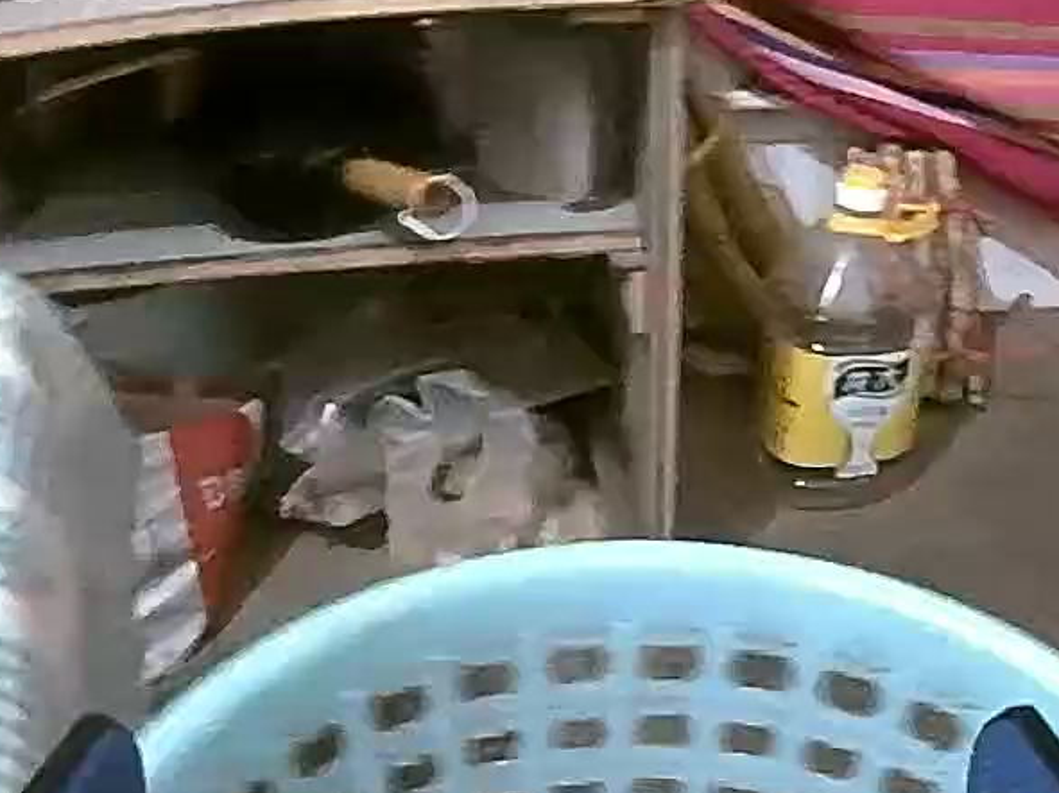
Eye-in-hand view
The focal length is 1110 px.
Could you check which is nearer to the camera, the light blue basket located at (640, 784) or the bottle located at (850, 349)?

the light blue basket

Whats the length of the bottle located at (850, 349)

about 31.1 cm

